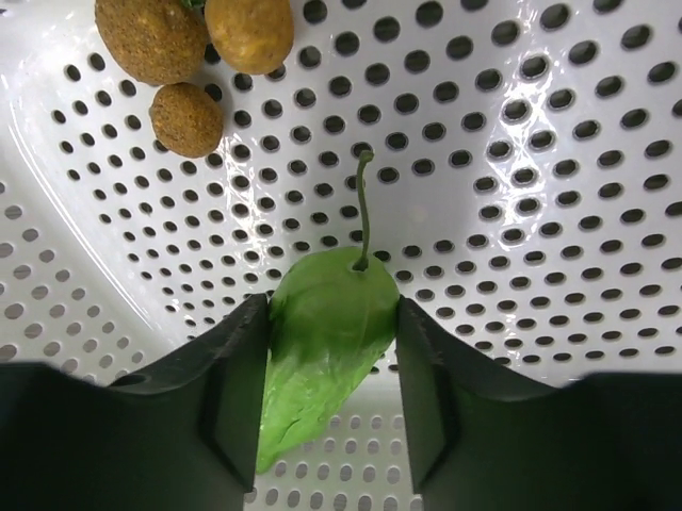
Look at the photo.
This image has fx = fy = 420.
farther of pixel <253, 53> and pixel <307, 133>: Pixel <307, 133>.
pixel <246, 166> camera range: 5.9 inches.
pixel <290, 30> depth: 4.3 inches.
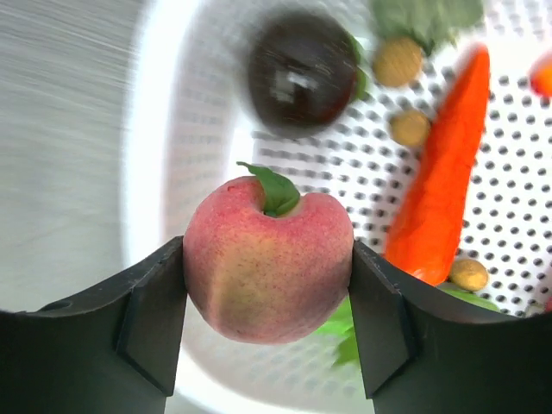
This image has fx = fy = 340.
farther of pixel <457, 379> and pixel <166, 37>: Pixel <166, 37>.
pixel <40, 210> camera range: 9.7 inches.
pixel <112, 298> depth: 3.1 inches.
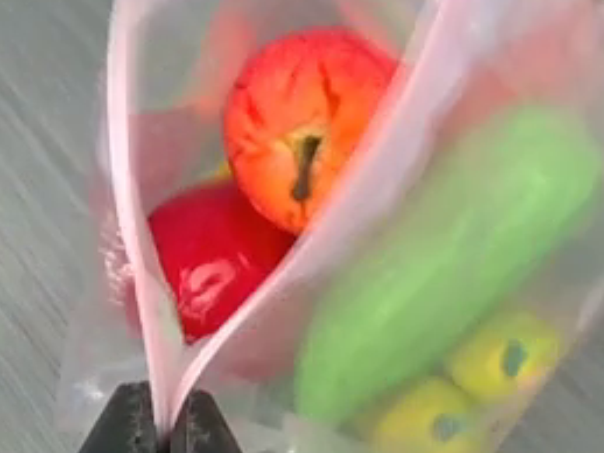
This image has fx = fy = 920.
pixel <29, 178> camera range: 17.9 inches.
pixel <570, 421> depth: 15.9 inches.
